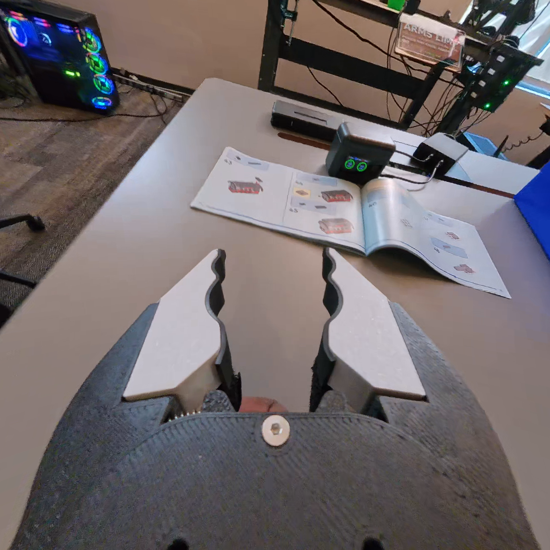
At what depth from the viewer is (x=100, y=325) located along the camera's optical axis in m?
0.159

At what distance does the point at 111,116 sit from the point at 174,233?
229.9 centimetres

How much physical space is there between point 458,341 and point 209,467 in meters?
0.253

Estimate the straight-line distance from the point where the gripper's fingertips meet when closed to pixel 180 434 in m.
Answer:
0.116

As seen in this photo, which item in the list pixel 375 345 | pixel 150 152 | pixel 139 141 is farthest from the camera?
pixel 139 141

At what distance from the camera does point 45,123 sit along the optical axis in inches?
62.00

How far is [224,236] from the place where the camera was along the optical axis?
22.9cm

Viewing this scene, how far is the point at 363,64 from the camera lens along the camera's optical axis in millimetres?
1654

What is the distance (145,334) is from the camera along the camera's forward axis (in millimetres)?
78

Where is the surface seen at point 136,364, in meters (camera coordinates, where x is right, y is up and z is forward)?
(-0.041, -0.027, 0.068)

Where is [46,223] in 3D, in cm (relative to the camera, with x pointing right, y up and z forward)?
(-112.4, 25.3, 113.4)

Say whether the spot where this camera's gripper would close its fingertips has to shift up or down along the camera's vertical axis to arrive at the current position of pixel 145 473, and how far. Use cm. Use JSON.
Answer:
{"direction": "down", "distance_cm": 5.4}

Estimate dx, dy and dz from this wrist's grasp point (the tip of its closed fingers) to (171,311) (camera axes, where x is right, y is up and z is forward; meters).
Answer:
(-0.039, -0.030, -0.065)

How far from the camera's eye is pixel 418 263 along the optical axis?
0.876 ft

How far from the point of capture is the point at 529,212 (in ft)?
1.245

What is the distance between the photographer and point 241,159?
30.9 centimetres

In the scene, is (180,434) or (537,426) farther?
(537,426)

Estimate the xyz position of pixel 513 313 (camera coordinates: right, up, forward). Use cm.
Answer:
(26.1, -4.2, 25.3)

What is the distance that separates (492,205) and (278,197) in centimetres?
38.5

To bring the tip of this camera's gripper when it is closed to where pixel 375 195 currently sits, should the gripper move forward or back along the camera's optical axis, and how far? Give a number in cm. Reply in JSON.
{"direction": "forward", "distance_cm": 14.0}

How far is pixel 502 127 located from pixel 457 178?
2.924 m

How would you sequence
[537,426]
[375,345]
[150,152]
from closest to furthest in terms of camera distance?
[375,345] < [537,426] < [150,152]

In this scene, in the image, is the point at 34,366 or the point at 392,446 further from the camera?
the point at 34,366

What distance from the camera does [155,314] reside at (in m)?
0.086

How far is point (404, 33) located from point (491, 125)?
6.801 feet

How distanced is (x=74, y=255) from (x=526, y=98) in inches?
136.04

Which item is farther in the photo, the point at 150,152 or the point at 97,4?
the point at 97,4
